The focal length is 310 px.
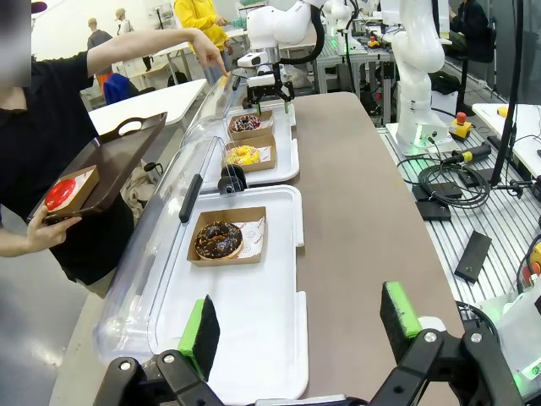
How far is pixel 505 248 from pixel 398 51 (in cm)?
68.6

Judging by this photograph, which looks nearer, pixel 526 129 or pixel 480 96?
pixel 526 129

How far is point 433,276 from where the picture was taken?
0.465m

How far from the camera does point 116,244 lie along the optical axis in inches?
30.90

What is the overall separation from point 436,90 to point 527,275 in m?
2.068

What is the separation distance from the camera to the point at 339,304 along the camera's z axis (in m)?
0.463

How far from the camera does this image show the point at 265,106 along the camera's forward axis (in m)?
1.047

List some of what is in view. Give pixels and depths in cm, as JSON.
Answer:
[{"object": "chocolate donut", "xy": [220, 240], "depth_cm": 57.1}]

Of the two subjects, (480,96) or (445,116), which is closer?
(445,116)

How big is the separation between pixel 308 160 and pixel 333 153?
71 millimetres

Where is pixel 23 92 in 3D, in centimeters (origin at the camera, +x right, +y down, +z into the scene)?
(-55.0, -25.6, 48.9)

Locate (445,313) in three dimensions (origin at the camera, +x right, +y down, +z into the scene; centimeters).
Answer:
(27.8, 16.7, 40.9)

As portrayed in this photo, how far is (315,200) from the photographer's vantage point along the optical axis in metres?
0.656

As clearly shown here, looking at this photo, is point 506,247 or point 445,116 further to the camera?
point 445,116

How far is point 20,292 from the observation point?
5.719ft

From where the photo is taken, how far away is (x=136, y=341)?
0.931 feet

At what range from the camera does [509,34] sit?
2.104 m

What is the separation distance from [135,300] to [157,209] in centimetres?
15.4
